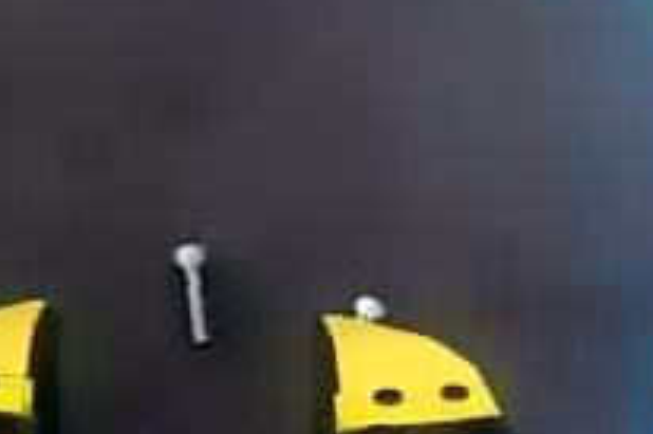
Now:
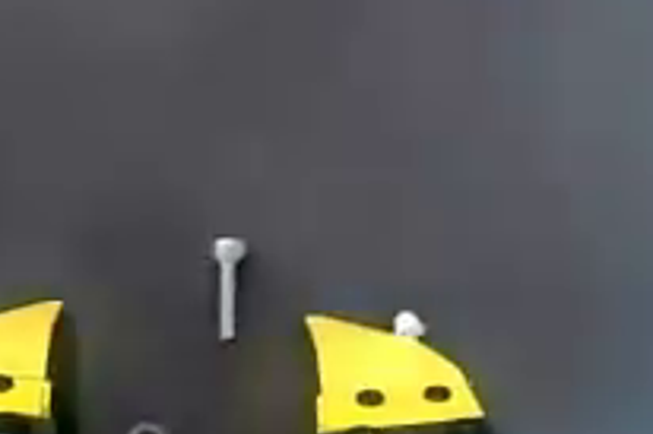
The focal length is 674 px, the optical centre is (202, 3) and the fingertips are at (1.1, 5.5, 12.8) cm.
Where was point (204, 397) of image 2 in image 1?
[185, 400]
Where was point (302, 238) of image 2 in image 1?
[258, 238]
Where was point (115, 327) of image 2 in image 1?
[84, 333]
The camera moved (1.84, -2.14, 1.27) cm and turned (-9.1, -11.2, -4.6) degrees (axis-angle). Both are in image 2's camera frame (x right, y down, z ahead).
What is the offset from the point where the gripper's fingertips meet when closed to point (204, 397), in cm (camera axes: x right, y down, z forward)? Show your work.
In image 1: (185, 400)
Lens distortion: large, but it has little effect on this depth
Corrected for the turn = (185, 400) rotated by (9.1, 11.2, 4.6) degrees = (288, 273)
Disparity in y = 273 - 397 = -124 px
Pixels from centre = 273 - 3 = 270 px
Depth = (focal length · move down - pixels from centre · move ahead) / disparity = (674 · (-2.14) - 270 · 1.27) / (-124) = (-1442.36 - 342.9) / (-124) = -1785.26 / (-124) = 14.4 cm
Right of the camera ≈ 0.0 cm
Down from the camera ≈ 9.6 cm
From the fingertips = (right, down, depth) - fingertips = (0.0, 9.6, 14.4) - (1.1, 5.5, 12.8) = (-1.1, 4.1, 1.6) cm
Is that point where the fingertips would close? no
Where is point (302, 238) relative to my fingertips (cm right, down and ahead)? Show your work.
In image 1: (258, 238)
Lens distortion: small
Corrected for the turn = (258, 238) rotated by (9.1, 11.2, 4.6) degrees = (374, 138)
Disparity in y = 138 - 238 = -100 px
Pixels from centre = 138 - 3 = 135 px
Depth = (focal length · move down - pixels from centre · move ahead) / disparity = (674 · (-2.14) - 135 · 1.27) / (-100) = (-1442.36 - 171.45) / (-100) = -1613.81 / (-100) = 16.1 cm
Right of the camera ≈ 2.5 cm
Down from the camera ≈ 5.9 cm
From the fingertips = (right, down, depth) - fingertips = (2.5, 5.9, 16.1) - (1.1, 5.5, 12.8) = (1.4, 0.4, 3.3) cm
Is that point where the fingertips would close? no
